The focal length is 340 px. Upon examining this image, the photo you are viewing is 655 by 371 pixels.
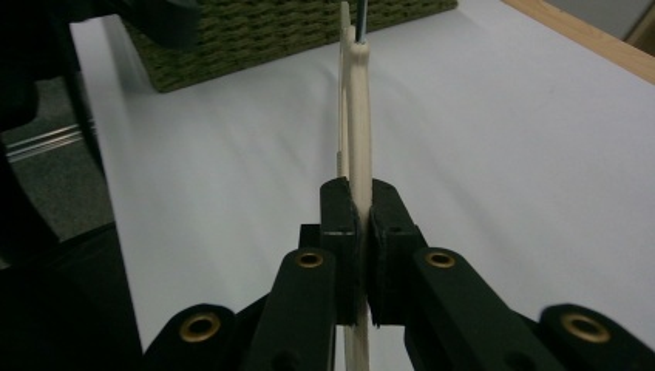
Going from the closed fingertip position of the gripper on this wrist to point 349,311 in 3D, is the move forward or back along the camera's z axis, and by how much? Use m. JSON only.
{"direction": "back", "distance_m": 0.035}

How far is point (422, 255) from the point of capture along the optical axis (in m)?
0.071

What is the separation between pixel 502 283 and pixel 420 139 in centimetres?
13.0

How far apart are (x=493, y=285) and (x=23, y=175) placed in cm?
144.1

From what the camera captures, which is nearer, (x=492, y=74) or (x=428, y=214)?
(x=428, y=214)

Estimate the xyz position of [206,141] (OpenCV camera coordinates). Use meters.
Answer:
(-0.103, -0.038, 0.287)

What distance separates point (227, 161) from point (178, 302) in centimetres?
11.4

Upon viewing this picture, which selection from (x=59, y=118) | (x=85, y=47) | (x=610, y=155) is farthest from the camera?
(x=59, y=118)

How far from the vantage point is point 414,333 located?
0.072 metres

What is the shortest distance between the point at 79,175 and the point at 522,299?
1.304 metres

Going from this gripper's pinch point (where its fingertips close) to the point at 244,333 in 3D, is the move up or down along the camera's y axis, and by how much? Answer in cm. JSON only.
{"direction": "down", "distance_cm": 2.0}

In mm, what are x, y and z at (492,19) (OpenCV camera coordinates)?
(202, -203, 408)

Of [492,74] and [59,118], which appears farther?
[59,118]

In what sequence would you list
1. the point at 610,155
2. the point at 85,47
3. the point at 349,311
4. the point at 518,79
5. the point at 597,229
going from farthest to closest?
the point at 85,47 > the point at 518,79 > the point at 610,155 > the point at 597,229 > the point at 349,311

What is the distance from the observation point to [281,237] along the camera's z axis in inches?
9.17

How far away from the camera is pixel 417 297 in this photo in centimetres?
6.7

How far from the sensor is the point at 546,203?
250 millimetres

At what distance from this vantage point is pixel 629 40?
1138 mm

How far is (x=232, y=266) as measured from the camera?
220mm

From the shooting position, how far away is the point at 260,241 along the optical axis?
230 millimetres

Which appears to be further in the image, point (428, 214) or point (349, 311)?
point (428, 214)

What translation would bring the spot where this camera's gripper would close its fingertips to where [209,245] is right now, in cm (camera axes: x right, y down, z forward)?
(-8.9, 3.4, 11.7)

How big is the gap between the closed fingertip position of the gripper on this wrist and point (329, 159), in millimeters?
165

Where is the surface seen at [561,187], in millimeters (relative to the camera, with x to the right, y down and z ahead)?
(182, 2, 258)

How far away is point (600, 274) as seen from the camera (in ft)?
0.712

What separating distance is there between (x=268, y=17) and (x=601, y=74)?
34.2 centimetres

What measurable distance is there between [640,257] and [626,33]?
4.403 feet
